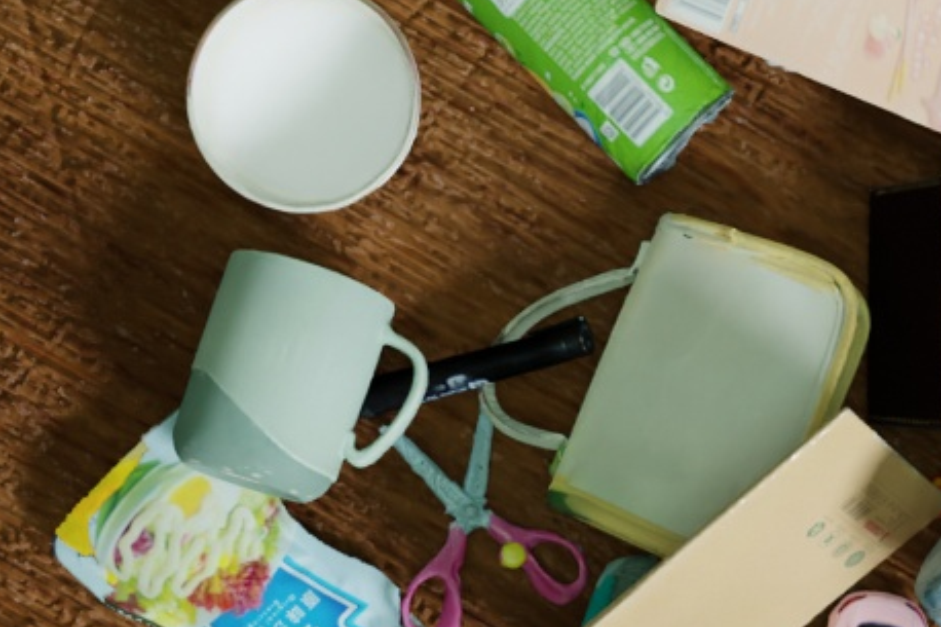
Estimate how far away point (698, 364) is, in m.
0.917
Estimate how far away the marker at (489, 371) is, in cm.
94.5
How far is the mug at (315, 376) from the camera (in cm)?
92.3
